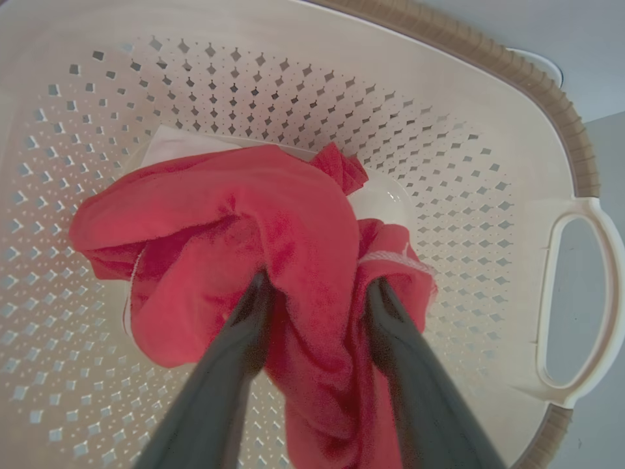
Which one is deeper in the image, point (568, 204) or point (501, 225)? Point (501, 225).
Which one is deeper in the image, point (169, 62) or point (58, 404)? Point (58, 404).
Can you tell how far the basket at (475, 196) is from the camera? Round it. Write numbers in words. Seven inches.
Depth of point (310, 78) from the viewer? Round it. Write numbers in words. Six inches.
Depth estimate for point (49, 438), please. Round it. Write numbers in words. Seven inches.
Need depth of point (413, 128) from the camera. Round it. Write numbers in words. Seven inches.
